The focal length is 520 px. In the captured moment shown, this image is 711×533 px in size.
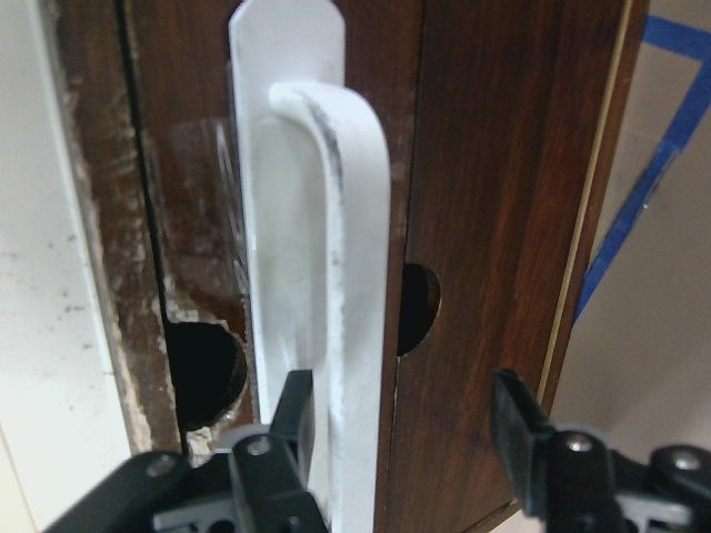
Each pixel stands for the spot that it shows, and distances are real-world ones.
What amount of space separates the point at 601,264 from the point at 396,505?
0.145m

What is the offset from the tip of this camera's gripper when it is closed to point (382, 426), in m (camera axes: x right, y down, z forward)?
(-0.004, 0.025, 0.046)

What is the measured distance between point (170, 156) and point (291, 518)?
3.24 inches

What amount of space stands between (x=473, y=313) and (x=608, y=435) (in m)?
0.115

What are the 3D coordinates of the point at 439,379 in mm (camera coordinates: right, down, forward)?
(31, 47, 215)

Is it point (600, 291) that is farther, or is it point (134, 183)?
point (600, 291)

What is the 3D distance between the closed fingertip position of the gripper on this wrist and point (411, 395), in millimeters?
52

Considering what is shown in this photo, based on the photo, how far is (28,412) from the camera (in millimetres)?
130

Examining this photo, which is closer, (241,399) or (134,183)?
(134,183)

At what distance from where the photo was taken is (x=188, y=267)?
132mm

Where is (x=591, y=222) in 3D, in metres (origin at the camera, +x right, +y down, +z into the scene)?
(0.102, -0.019, 0.234)

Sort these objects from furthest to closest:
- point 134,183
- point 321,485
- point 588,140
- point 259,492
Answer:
point 588,140 > point 321,485 > point 134,183 > point 259,492

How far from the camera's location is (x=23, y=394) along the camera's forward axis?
127 millimetres

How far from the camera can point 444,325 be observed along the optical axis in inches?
8.00

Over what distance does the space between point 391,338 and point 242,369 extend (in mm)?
55

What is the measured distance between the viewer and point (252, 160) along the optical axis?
126 millimetres

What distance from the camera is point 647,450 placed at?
245 millimetres

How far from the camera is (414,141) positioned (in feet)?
0.526

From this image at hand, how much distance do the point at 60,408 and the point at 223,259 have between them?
0.057 meters

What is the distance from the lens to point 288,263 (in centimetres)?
14.1

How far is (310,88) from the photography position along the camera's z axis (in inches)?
4.71

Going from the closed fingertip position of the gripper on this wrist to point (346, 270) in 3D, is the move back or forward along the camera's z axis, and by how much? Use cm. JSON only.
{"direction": "back", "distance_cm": 4.3}

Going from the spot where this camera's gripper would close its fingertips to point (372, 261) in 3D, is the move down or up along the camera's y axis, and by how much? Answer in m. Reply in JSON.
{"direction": "up", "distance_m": 0.039}

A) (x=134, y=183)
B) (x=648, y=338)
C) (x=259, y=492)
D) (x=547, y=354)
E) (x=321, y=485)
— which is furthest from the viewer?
(x=547, y=354)

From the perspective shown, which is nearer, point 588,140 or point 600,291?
point 588,140

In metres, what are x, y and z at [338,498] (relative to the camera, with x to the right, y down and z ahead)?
(-0.007, 0.066, 0.148)

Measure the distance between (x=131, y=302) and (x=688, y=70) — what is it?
0.208 metres
